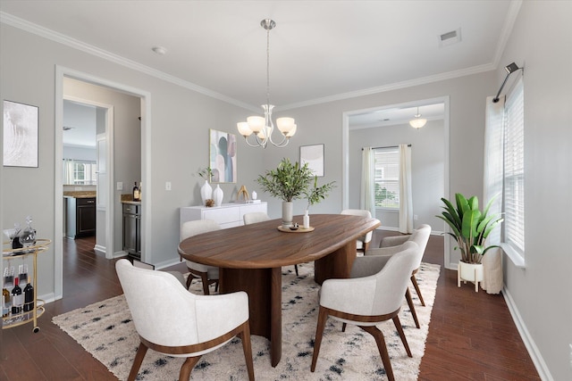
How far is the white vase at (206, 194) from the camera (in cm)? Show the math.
Endpoints: (206, 180), (204, 205)
True span ≈ 38.7 cm
Span in the image = sqrt((206 - 204)^2 + (205 - 180)^2) = 25 px
Focal length ≈ 270 px
Depth = focal length * true span / span in the image = 270 * 38.7 / 25 = 418.0 cm
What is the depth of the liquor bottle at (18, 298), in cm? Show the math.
Endpoints: (16, 276), (16, 314)
True span ≈ 30.3 cm
Span in the image = 314 - 276 = 38 px
Depth = focal length * true span / span in the image = 270 * 30.3 / 38 = 215.3 cm
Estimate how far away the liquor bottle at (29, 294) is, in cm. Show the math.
Endpoints: (28, 281), (28, 311)
True span ≈ 24.5 cm
Span in the image = 311 - 281 = 30 px
Depth = focal length * true span / span in the image = 270 * 24.5 / 30 = 220.5 cm
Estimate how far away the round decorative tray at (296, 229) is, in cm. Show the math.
Endpoints: (277, 229), (314, 229)
True span ≈ 32.1 cm
Span in the image = 314 - 277 = 37 px
Depth = focal length * true span / span in the image = 270 * 32.1 / 37 = 234.2 cm
